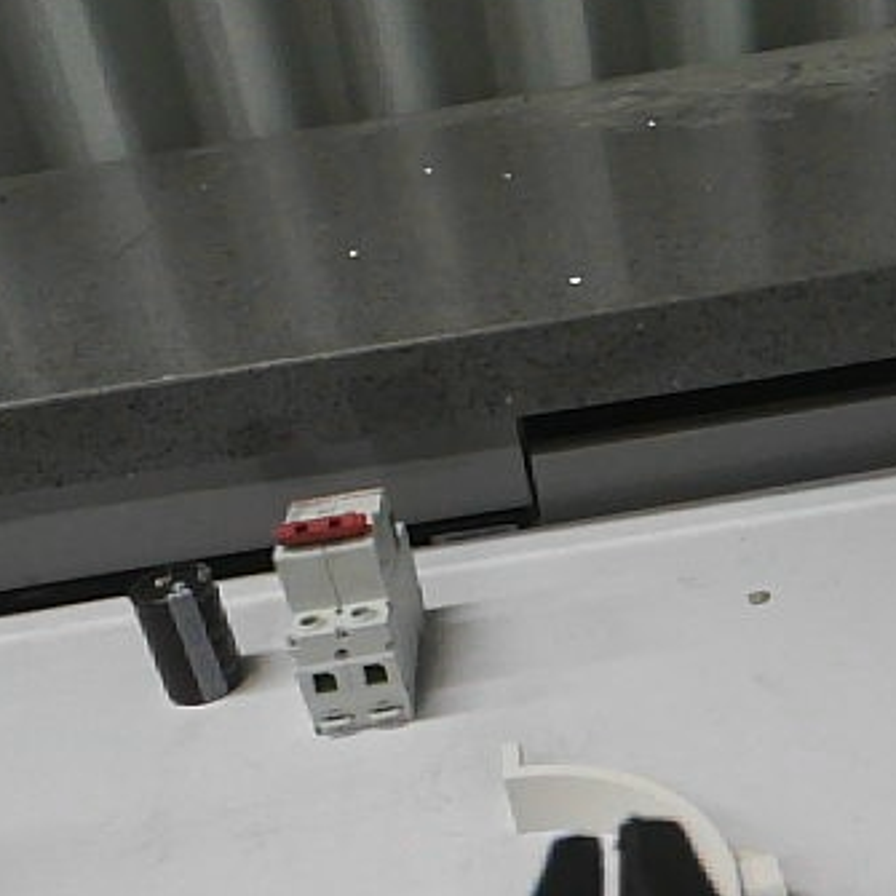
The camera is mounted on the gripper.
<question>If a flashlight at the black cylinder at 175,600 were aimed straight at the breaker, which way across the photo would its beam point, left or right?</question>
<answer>right</answer>
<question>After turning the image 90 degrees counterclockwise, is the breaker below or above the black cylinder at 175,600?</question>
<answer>above</answer>
